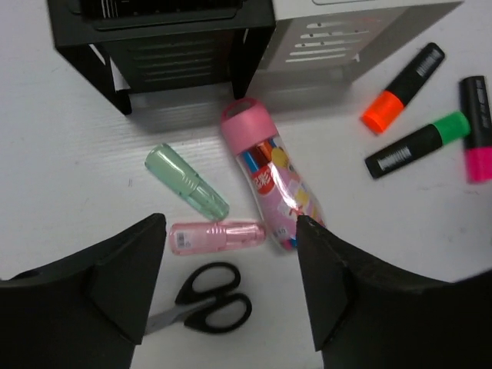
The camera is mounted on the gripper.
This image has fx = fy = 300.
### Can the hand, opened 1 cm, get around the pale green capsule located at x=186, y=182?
No.

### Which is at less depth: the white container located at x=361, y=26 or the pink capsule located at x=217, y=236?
It looks like the white container is nearer.

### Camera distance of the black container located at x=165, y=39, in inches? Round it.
Roughly 6 in.

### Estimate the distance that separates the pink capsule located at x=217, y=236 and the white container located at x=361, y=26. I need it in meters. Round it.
Approximately 0.19 m.

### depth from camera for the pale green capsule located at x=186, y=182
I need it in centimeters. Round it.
Around 26 cm.

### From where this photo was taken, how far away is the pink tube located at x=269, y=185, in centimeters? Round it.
It's about 24 cm away.

